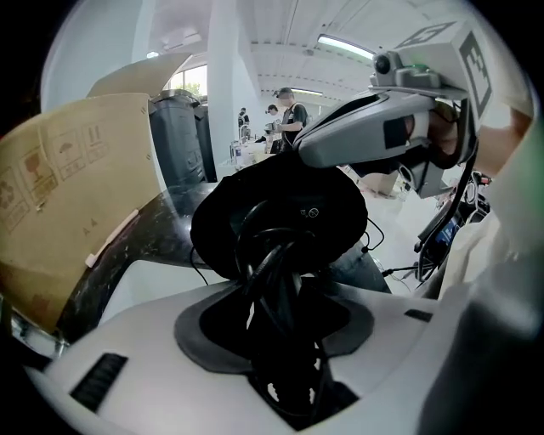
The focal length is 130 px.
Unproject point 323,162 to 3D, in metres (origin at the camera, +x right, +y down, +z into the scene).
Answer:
(0.031, -0.033, 0.073)

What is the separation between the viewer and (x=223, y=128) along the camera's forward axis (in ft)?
3.345

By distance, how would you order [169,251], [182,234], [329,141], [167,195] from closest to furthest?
[329,141], [169,251], [182,234], [167,195]

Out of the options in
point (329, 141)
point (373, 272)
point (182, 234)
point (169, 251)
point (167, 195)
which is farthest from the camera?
point (167, 195)

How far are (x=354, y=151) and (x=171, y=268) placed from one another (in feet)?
0.797

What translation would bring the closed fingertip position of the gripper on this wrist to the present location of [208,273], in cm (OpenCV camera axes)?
(-9.5, 2.6, 4.3)

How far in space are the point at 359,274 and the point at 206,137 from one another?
151.3 cm

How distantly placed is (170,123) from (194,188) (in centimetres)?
65.2

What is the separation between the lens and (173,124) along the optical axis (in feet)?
1.901

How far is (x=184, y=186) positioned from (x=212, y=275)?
1.117 feet

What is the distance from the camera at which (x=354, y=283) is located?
0.425 feet

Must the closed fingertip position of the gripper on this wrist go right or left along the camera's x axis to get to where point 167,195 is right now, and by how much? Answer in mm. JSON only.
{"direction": "left", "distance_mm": 316}

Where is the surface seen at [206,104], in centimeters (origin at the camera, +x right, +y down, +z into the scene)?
(-66.1, -111.0, 94.8)

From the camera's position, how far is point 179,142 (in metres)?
0.671

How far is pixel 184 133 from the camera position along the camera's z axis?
2.323ft

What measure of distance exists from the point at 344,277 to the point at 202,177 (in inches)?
47.74

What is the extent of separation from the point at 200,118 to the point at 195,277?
57.83 inches

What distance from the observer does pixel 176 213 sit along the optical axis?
0.236 meters

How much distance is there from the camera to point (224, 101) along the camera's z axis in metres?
0.877

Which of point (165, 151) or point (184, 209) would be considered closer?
point (184, 209)

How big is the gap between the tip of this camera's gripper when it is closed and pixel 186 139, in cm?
107.4

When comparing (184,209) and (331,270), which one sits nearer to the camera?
(331,270)

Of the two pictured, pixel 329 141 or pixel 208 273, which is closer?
pixel 329 141

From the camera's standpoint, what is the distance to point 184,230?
19.7 centimetres

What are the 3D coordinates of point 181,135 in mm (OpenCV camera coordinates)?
(-622, -542, 673)

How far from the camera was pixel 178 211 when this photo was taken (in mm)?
242

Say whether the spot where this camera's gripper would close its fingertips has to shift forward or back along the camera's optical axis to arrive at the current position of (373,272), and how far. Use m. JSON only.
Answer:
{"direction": "forward", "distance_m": 0.028}
